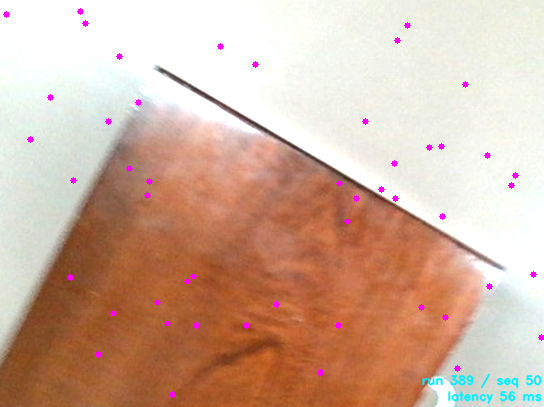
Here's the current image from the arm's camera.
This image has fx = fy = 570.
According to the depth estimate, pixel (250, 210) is 36.4 cm from the camera.
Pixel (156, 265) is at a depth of 37.4 cm.
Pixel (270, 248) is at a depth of 36.2 cm.
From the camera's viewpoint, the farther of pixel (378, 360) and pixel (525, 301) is pixel (525, 301).
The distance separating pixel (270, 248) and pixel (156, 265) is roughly 7.6 cm.
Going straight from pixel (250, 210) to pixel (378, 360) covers 12.6 cm.
